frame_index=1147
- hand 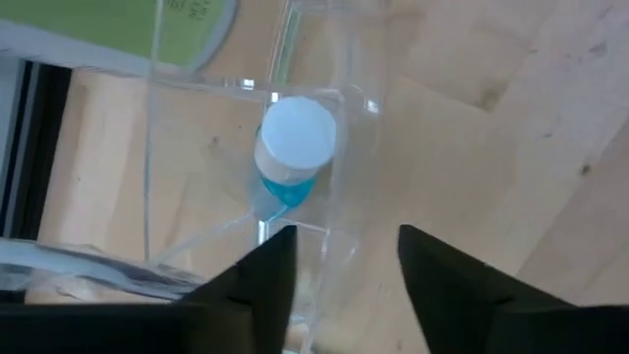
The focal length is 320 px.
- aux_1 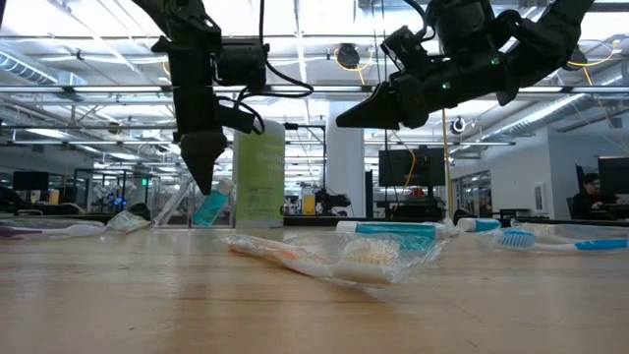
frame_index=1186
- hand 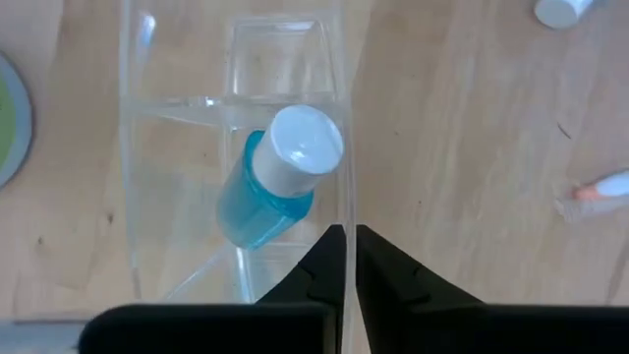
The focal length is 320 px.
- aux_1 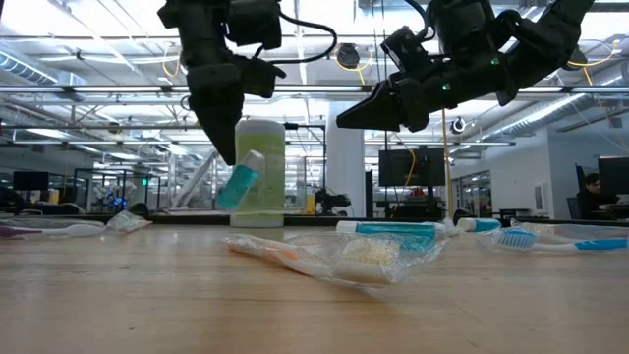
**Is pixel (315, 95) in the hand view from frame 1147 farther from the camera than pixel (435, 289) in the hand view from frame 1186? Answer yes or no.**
Yes.

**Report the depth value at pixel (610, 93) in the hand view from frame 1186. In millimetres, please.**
189

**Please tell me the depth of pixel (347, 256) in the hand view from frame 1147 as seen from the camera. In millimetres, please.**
177

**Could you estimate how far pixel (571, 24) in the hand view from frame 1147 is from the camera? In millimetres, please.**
128

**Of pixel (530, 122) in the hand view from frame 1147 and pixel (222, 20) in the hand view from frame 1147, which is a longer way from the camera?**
pixel (222, 20) in the hand view from frame 1147

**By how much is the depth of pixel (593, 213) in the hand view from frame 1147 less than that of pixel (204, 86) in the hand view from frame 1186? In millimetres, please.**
61

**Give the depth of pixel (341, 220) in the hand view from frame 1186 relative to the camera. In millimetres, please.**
200

